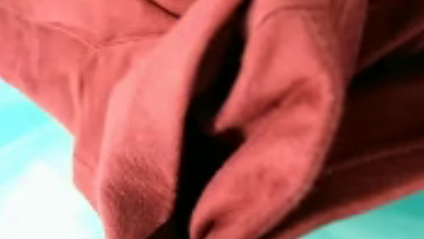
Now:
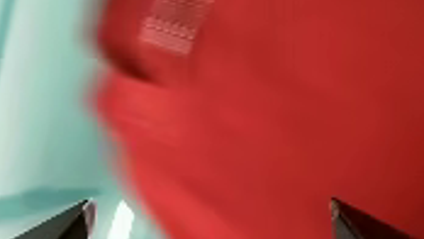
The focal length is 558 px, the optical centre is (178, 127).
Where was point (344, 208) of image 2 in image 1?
on the gripper
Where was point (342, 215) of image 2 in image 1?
on the gripper
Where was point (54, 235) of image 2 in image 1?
on the gripper
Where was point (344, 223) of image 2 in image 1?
on the gripper
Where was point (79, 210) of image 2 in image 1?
on the gripper
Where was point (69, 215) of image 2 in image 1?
on the gripper
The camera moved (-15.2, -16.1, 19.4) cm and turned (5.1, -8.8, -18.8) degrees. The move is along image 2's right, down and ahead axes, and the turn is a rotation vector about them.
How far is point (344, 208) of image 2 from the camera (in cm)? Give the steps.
Match in image 1: it moves with the camera, so can't triangulate
Estimated depth ~ 18.4 cm
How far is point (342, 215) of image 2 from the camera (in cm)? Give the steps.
Match in image 1: it moves with the camera, so can't triangulate
Estimated depth ~ 17.8 cm
